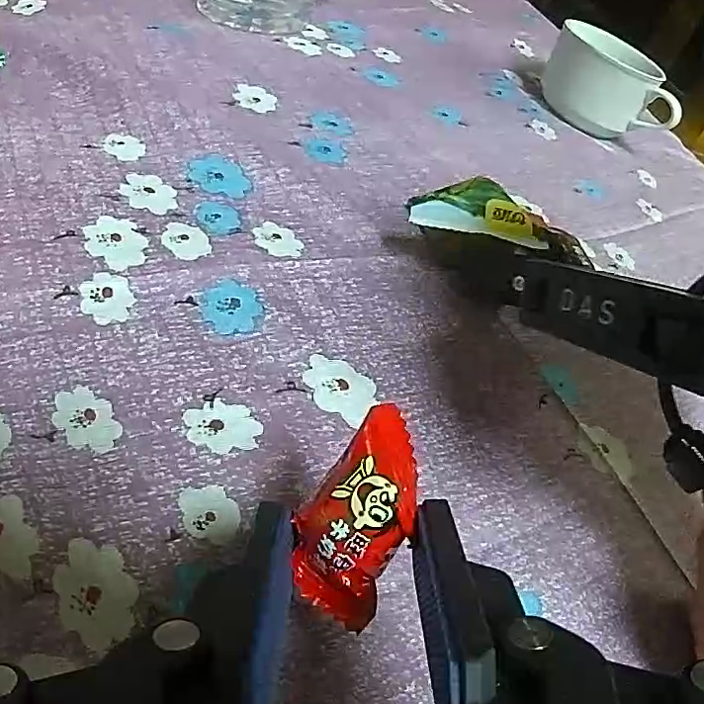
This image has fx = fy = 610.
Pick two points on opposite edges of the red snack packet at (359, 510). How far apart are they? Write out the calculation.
True size ≈ 4.3 cm
Edges: (313, 607), (404, 419)
Apparent size = sqrt((404 - 313)^2 + (607 - 419)^2) = 209 px
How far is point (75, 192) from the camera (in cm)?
20.8
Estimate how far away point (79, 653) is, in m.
0.118
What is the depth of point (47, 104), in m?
0.239
